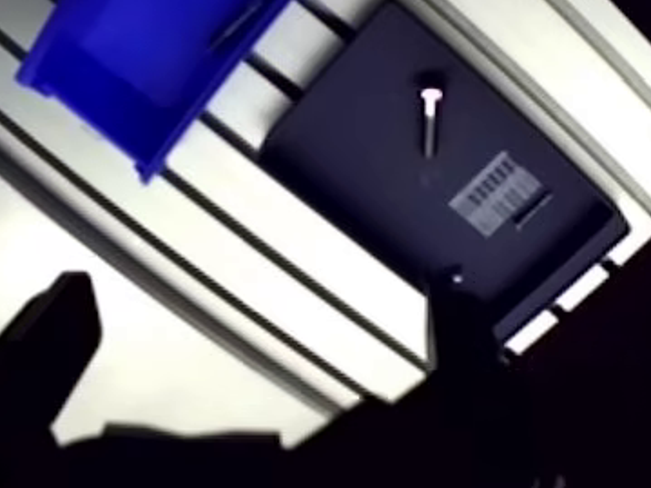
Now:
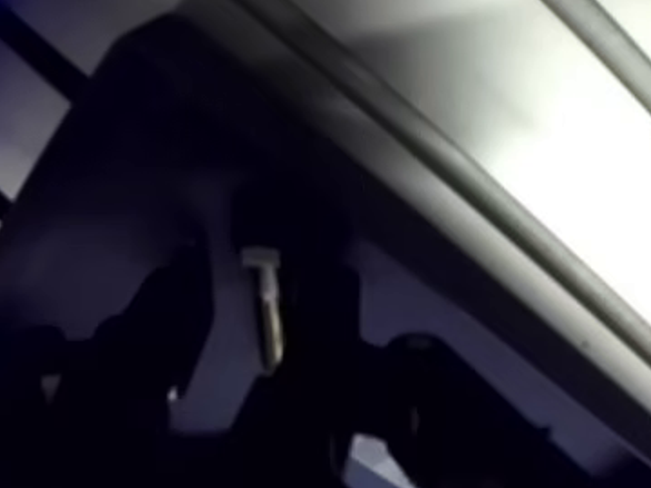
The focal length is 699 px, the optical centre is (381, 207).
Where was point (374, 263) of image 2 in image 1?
[474, 102]
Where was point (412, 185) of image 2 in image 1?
[488, 71]
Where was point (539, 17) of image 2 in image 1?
[539, 1]
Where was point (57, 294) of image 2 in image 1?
[330, 119]
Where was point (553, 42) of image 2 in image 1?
[545, 11]
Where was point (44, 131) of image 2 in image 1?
[320, 47]
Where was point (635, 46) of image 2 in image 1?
[578, 12]
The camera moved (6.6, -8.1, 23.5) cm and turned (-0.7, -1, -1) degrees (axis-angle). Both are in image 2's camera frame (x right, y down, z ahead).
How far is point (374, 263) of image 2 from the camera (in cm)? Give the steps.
In image 1: (474, 102)
Lens distortion: small
Without the rotation = (474, 102) rotated by (0.7, 1, 1) degrees = (489, 95)
Parallax in y = 95 − 263 = -168 px
Pixels from centre = 95 − 207 = -112 px
Depth = (focal length × move down − pixels from centre × move ahead) ÷ parallax = (699 × (-8.1) − (-112) × 23.5) ÷ (-168) = (-5661.9 − (-2632)) ÷ (-168) = -3029.9 ÷ (-168) = 18.0 cm
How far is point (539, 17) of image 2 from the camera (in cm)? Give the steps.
In image 1: (539, 1)
Lens distortion: too large to triangulate
Depth ≈ 15.7 cm
